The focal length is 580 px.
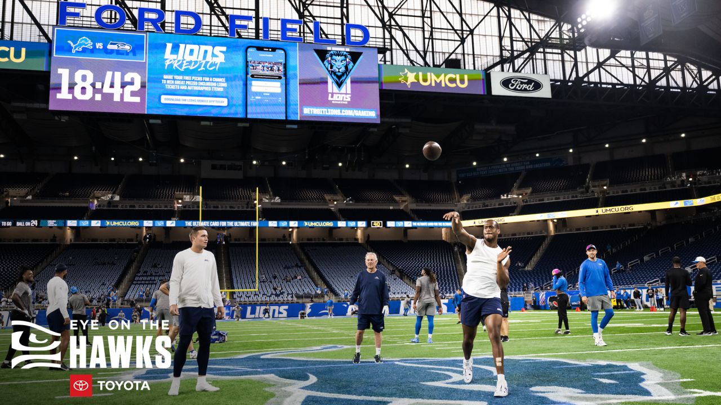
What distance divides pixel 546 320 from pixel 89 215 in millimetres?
37283

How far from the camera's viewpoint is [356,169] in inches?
2263

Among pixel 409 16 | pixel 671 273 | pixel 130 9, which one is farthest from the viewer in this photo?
pixel 409 16

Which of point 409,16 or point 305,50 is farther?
point 409,16

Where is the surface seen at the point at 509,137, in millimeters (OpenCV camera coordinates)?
(13138, -5737, 51531)

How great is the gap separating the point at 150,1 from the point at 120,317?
1942 cm

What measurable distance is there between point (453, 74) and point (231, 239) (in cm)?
2705

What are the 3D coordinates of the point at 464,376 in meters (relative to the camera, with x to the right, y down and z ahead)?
(1.30, 2.17, 7.26)

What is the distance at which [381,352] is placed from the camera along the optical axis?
11641 mm

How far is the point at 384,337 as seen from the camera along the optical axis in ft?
52.1

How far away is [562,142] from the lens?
54750 mm

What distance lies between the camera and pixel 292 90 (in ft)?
97.3

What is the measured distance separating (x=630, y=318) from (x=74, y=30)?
27.4 meters

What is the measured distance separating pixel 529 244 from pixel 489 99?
19588 millimetres

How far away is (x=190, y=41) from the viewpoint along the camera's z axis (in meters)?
29.2

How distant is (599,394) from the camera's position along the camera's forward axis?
20.0 feet

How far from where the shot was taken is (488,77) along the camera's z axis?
3512cm

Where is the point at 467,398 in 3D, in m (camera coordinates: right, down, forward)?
(1.11, 2.04, 6.07)

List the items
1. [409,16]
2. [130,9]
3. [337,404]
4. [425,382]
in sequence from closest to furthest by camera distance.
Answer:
1. [337,404]
2. [425,382]
3. [130,9]
4. [409,16]

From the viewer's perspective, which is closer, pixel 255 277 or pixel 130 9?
pixel 130 9

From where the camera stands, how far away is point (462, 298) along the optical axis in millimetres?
7332

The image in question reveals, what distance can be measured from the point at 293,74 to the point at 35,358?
72.2 feet

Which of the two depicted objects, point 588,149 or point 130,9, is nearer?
point 130,9
